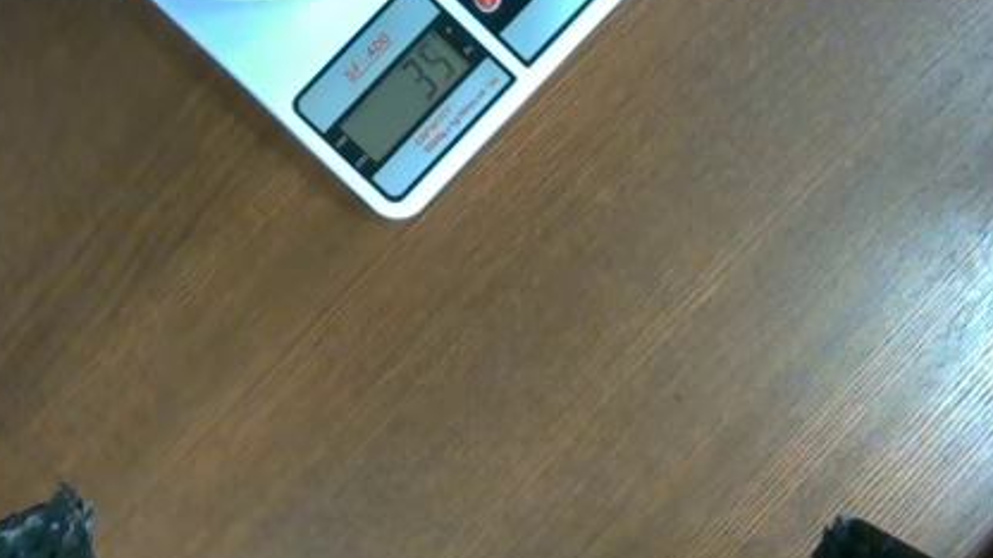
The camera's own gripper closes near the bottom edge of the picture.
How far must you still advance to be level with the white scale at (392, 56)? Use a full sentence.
The approach-axis offset between the TCP and the white scale is 23.2 cm.
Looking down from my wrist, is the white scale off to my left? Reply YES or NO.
YES
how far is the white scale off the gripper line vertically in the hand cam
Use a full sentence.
According to the wrist camera, the white scale sits relative to the claw's center line at 1.9 cm up.
